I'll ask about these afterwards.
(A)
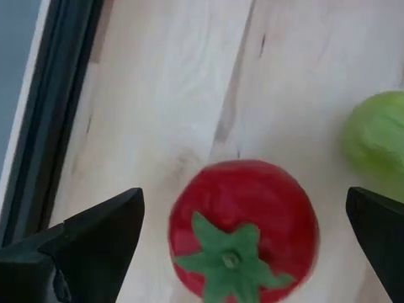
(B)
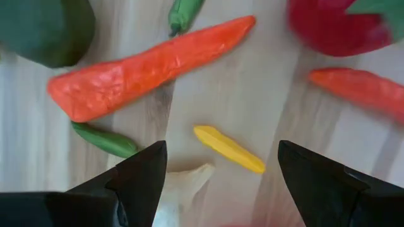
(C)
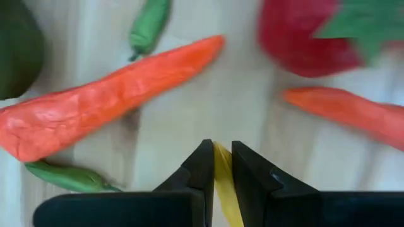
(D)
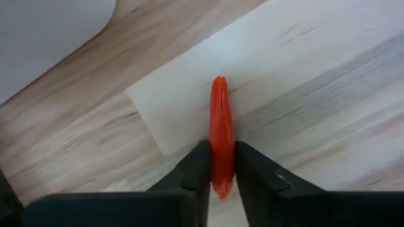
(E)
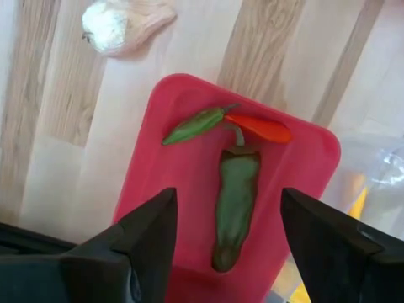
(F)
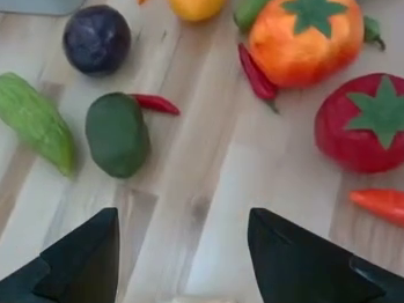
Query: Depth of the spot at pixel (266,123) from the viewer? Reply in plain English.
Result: Estimated at 321 millimetres.
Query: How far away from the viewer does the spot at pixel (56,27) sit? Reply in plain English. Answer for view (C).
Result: I'd say 131 millimetres.
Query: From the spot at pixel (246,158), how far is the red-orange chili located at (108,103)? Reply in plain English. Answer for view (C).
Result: I'd say 85 millimetres.
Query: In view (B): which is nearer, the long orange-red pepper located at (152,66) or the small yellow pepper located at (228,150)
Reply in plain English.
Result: Looks like the long orange-red pepper.
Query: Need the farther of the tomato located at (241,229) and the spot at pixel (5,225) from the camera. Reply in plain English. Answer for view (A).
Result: the spot at pixel (5,225)
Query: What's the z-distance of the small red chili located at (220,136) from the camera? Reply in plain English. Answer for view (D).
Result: Its depth is about 99 millimetres.
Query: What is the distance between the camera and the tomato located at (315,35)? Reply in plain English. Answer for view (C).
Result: Its depth is about 88 millimetres.
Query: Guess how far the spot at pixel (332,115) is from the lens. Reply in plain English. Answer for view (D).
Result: Around 101 millimetres.
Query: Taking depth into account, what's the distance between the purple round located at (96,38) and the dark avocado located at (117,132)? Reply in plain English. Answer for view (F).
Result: Just about 97 millimetres.
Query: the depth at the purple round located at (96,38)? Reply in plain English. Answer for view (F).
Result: Its depth is about 329 millimetres.
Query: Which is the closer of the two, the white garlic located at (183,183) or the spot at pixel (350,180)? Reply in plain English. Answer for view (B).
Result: Pretty sure it's the spot at pixel (350,180).
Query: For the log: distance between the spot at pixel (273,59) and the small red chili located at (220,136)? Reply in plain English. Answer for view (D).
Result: Straight line: 47 millimetres.
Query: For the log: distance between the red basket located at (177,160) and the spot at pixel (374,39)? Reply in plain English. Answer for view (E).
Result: I'd say 190 millimetres.
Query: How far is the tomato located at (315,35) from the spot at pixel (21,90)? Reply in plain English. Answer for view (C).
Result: roughly 162 millimetres
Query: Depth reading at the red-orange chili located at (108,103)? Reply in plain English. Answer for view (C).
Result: 119 millimetres or so.
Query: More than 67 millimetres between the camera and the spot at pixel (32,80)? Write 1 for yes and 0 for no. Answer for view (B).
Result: 1
